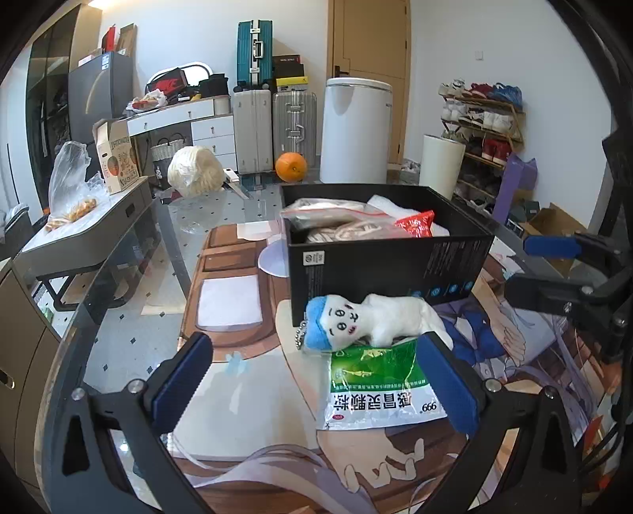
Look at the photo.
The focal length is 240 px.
From the camera, how far is the shoe rack at column 485, row 119? In cm, please.
Answer:
109 centimeters.
Quick one: how much further out is the surface at column 168, row 196 than the surface at column 230, row 346? In cm, please.
Answer:
27 centimeters.
Give me the range from the camera to the surface at column 351, row 275. In cm, please.
Answer:
16 centimeters.
Quick sanity check: the surface at column 417, row 166 more than 400 centimeters out from the camera? Answer yes or no.
Answer:
No.
Estimate depth: the surface at column 422, row 420. In cm, please.
Answer:
12 centimeters.
please estimate depth for the surface at column 501, row 188
In cm, please.
Answer:
114 centimeters.
The shoe rack at column 485, row 119 from the surface at column 501, row 188, distance? In cm, please.
Answer:
48 centimeters.
Give me the range from the camera to the surface at column 241, row 113. In cm, please.
Answer:
154 centimeters.
